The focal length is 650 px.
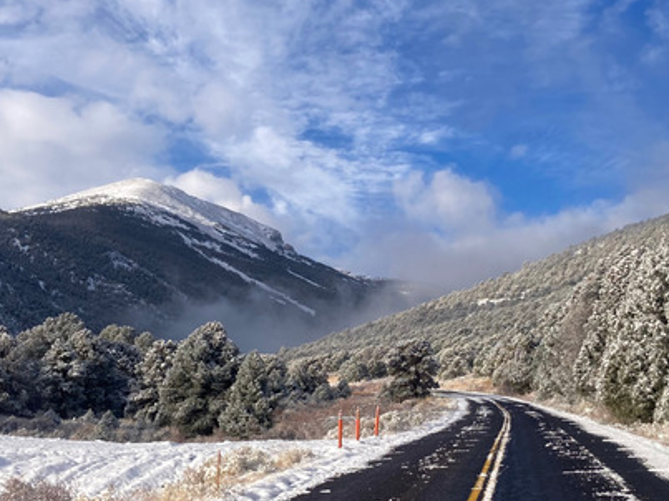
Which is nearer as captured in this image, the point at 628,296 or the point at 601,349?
the point at 628,296

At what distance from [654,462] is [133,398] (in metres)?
42.1

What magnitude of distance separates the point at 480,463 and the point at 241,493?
6.67 m

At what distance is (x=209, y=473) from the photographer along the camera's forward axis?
16.2m

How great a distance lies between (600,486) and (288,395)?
158 feet

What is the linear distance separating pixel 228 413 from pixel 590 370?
23.7m

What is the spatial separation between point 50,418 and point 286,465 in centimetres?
3108

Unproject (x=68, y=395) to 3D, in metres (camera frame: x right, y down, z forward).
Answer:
(-20.55, 11.23, 51.66)

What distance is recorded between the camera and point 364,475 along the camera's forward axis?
50.6 ft

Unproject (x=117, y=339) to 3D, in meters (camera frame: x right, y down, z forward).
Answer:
(-22.78, 9.28, 69.64)

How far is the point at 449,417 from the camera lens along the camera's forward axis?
127ft

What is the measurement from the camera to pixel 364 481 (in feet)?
46.9

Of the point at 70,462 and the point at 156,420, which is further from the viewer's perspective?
the point at 156,420

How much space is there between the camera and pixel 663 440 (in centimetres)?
2397

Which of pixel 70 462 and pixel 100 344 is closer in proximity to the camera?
pixel 70 462

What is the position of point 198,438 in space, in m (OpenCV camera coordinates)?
(-8.89, 12.34, 43.49)

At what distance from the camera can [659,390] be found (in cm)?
2868

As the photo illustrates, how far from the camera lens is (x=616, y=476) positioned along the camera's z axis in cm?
1377

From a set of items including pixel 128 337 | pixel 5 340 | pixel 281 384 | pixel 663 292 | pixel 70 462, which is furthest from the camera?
pixel 128 337

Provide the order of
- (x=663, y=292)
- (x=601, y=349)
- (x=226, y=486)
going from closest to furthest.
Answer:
(x=226, y=486), (x=663, y=292), (x=601, y=349)

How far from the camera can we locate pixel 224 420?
43077mm

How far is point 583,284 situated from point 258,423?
2872cm

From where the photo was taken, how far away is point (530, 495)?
11.8 metres
